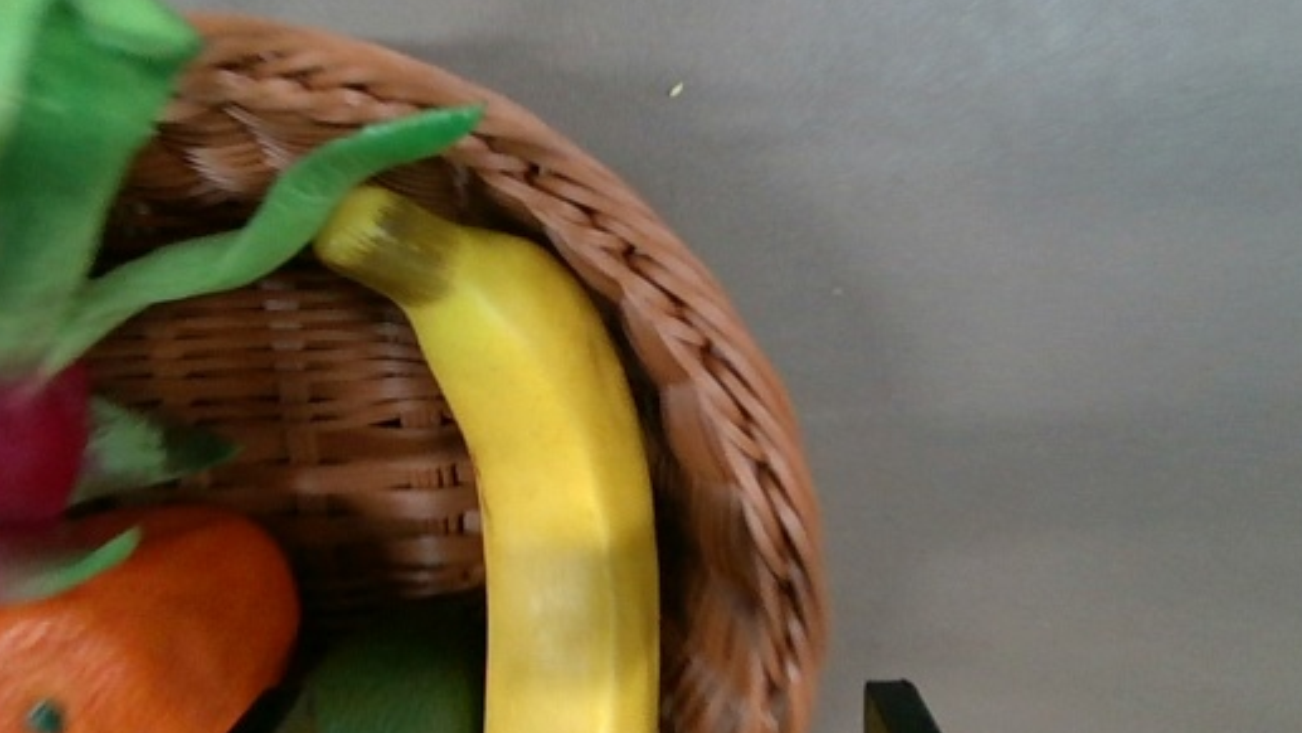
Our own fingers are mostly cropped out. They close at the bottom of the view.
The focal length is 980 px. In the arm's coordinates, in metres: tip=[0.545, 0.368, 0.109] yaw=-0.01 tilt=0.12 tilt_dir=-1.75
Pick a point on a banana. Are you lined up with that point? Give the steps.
Banana: at (560, 575)
Going straight down, the gripper lands at: (607, 577)
Error right in the image ≈ -0.010 m
Error up in the image ≈ 0.000 m
Image right, in the arm's axes = (cos(yaw), sin(yaw)) = (cos(-0.01), sin(-0.01)) = (1.000, -0.010)
Image up, in the arm's axes = (-sin(yaw), cos(yaw)) = (0.010, 1.000)
Move = error right · image right + error up · image up = -0.010 · (1.000, -0.010) + 0.000 · (0.010, 1.000) = (-0.010, 0.000) m
Target = tip + move = (0.545, 0.368) + (-0.010, 0.000) = (0.535, 0.368) m
Length of the move = √((-0.010)² + 0.000²) = 0.010 m
Lined up (within 0.02 m)? 0.010 < 0.02, so yes
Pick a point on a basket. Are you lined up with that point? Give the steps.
Basket: at (729, 477)
Going straight down, the gripper lands at: (607, 577)
Error right in the image ≈ 0.026 m
Error up in the image ≈ 0.022 m
Image right, in the arm's axes = (cos(yaw), sin(yaw)) = (cos(-0.01), sin(-0.01)) = (1.000, -0.010)
Image up, in the arm's axes = (-sin(yaw), cos(yaw)) = (0.010, 1.000)
Move = error right · image right + error up · image up = 0.026 · (1.000, -0.010) + 0.022 · (0.010, 1.000) = (0.026, 0.022) m
Target = tip + move = (0.545, 0.368) + (0.026, 0.022) = (0.571, 0.390) m
Length of the move = √(0.026² + 0.022²) = 0.034 m
Lined up (within 0.02 m)? 0.034 ≥ 0.02, so no
